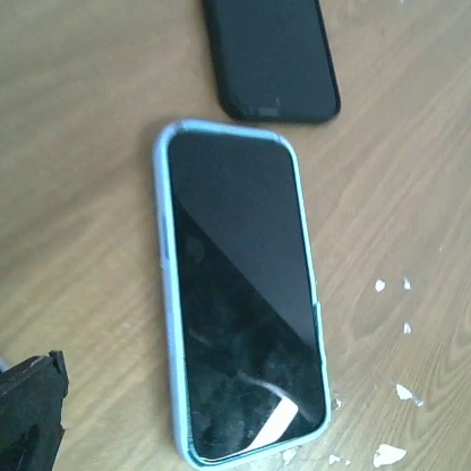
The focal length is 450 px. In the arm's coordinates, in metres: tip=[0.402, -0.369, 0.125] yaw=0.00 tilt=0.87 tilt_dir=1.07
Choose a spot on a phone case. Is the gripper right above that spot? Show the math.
Phone case: pixel (164, 206)
Going straight down, the gripper lands at: (145, 369)
Offset right in the image ≈ 0.000 m
Offset up in the image ≈ 0.068 m
Image right, in the arm's axes = (cos(yaw), sin(yaw)) = (cos(0.00), sin(0.00)) = (1.000, 0.000)
Image up, in the arm's axes = (-sin(yaw), cos(yaw)) = (0.000, 1.000)
Move = offset right · image right + offset up · image up = 0.000 · (1.000, 0.000) + 0.068 · (0.000, 1.000) = (0.000, 0.068) m
Target = tip + move = (0.402, -0.369) + (0.000, 0.068) = (0.402, -0.301) m
Distance to move = √(0.000² + 0.068²) = 0.068 m
Lined up (within 0.02 m)? 0.068 ≥ 0.02, so no
